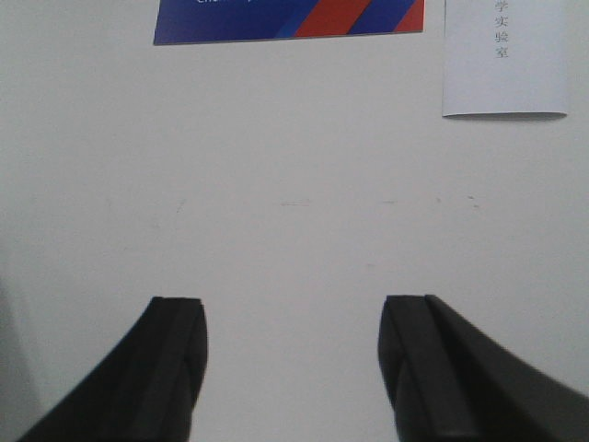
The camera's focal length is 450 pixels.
Depth of the white paper sheet at (504, 57) from the viewer?
a) 81.0 centimeters b) 53.2 centimeters c) 22.9 centimeters d) 34.9 centimeters
-> a
i need the depth for the spot at (361, 273)
a) 81.6 centimeters b) 47.2 centimeters
-> a
Of the spot at (176, 35) and the spot at (279, 131), which is a longer way from the camera?
a) the spot at (279, 131) b) the spot at (176, 35)
-> b
